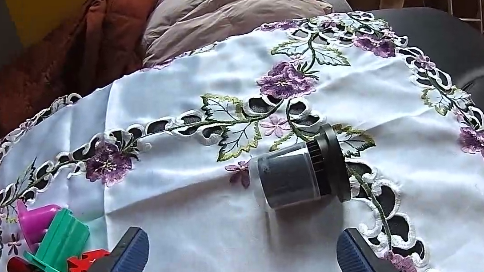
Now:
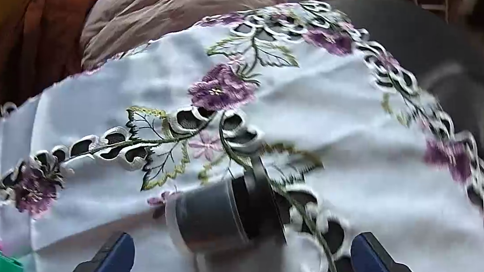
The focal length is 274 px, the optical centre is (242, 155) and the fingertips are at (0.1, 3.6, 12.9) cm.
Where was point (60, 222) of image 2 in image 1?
[135, 189]
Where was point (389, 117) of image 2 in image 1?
[428, 108]
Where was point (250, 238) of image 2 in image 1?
[321, 194]
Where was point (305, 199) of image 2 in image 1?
[362, 170]
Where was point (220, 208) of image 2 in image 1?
[299, 166]
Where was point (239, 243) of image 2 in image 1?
[310, 199]
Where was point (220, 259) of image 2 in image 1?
[289, 217]
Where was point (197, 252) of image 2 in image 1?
[271, 209]
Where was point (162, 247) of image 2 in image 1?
[234, 208]
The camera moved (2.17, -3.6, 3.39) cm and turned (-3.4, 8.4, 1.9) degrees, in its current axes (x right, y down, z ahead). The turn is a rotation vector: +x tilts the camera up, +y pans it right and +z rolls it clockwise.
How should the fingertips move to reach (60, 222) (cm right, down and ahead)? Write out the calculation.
Same point in image 1: (135, 189)
Lens distortion: too large to triangulate
Depth by eye ≈ 18.9 cm
Right of the camera ≈ -15.3 cm
Down from the camera ≈ 5.7 cm
From the fingertips = (right, down, depth) - fingertips = (-15.3, 5.7, 18.9) - (0.1, 3.6, 12.9) = (-15.4, 2.1, 6.0) cm
Would closing now pinch that exact spot? no
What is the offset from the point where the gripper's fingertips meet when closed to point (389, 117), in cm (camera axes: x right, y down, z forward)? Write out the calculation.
Same point in image 1: (428, 108)
Lens distortion: too large to triangulate
Depth by eye ≈ 23.1 cm
Right of the camera ≈ 13.9 cm
Down from the camera ≈ -3.6 cm
From the fingertips = (right, down, depth) - fingertips = (13.9, -3.6, 23.1) - (0.1, 3.6, 12.9) = (13.8, -7.2, 10.2) cm
Would closing now pinch that exact spot? no
